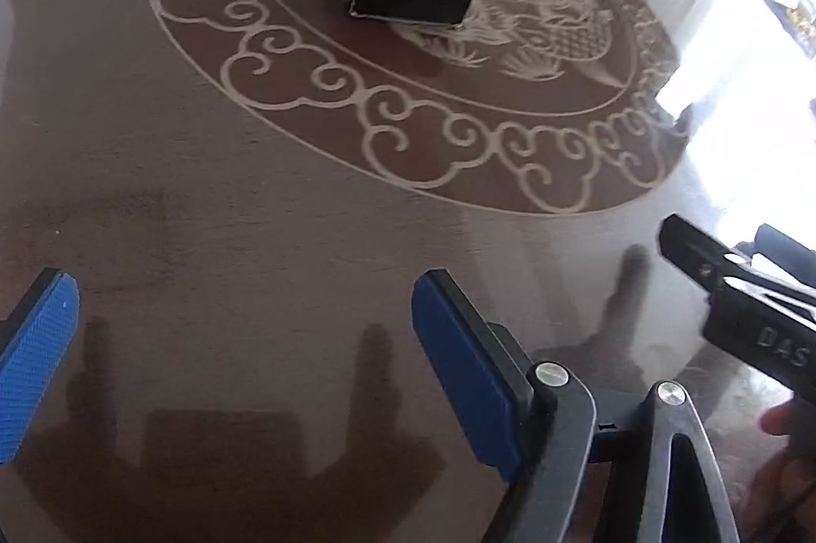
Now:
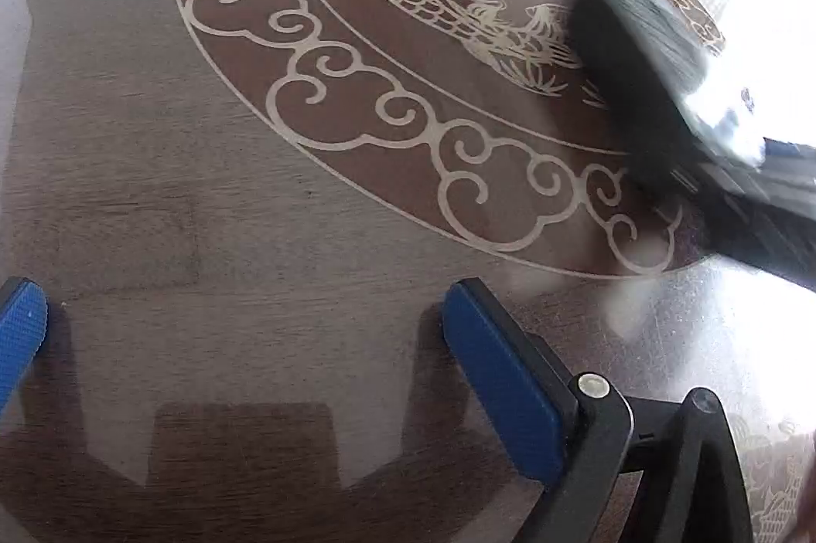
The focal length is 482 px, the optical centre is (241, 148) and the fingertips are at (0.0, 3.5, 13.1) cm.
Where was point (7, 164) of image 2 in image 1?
[0, 148]
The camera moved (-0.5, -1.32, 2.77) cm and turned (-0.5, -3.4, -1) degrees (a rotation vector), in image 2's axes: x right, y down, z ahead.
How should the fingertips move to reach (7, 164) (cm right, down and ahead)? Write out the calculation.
In image 1: (0, 148)
Lens distortion: too large to triangulate
Depth ≈ 13.7 cm
Right of the camera ≈ -7.3 cm
Down from the camera ≈ 0.5 cm
Offset = (right, down, depth) - fingertips = (-7.3, 0.5, 13.7) - (0.0, 3.5, 13.1) = (-7.3, -3.0, 0.6) cm
Would closing now pinch that exact spot? no
